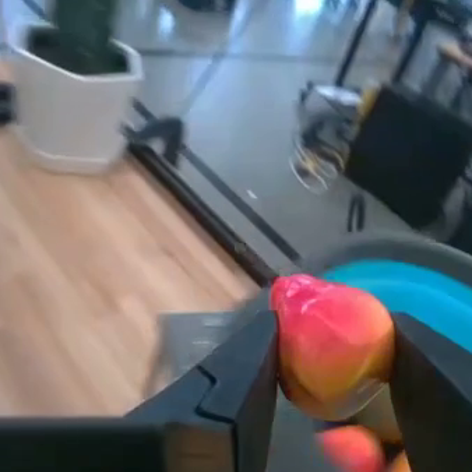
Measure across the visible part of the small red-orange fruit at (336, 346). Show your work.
Real span ~ 3.0 cm
Opposite edges: (328, 283), (345, 417)
Span in the image = sqrt((345 - 328)**2 + (417 - 283)**2) = 135 px
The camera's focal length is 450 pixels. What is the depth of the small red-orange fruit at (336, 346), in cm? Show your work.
Depth = focal length * real span / span in the image = 450 * 3.0 / 135 = 10.0 cm
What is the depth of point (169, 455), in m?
0.04
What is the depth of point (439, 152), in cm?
227.7
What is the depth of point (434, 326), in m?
0.30
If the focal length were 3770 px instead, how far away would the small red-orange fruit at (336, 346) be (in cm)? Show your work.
Depth = focal length * real span / span in the image = 3770 * 3.0 / 135 = 83.8 cm
